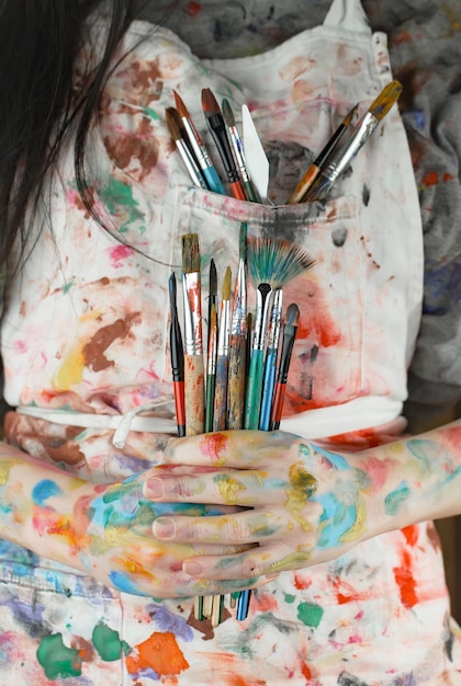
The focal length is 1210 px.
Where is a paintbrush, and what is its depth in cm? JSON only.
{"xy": [270, 277], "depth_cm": 90.0}
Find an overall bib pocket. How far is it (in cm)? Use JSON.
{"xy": [311, 289], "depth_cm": 98.9}
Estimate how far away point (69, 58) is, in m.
1.032
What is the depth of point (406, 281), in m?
1.035
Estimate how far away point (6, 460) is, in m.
0.986
